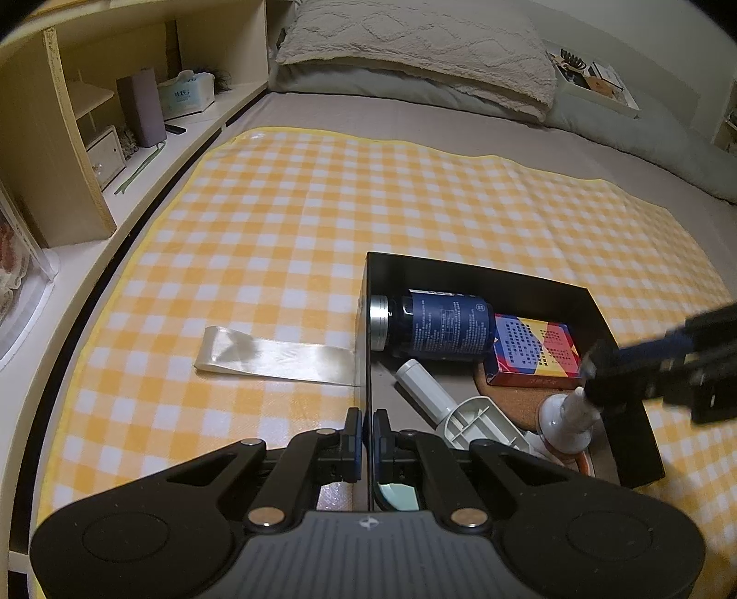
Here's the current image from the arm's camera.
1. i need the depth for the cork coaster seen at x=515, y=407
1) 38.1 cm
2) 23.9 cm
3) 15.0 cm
2
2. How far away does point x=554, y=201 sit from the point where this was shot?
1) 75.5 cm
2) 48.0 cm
2
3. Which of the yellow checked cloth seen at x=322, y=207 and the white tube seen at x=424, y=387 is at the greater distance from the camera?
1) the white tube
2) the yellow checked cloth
2
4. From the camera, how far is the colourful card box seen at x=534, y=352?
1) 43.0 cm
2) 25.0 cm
2
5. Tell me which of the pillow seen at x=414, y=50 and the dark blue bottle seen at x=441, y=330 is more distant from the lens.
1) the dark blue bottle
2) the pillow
2
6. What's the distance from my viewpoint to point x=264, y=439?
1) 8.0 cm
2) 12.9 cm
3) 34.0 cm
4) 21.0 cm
4
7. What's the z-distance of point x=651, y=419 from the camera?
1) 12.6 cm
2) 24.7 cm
2
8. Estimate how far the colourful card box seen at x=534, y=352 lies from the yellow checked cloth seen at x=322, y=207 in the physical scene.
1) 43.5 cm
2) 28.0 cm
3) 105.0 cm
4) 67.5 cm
2
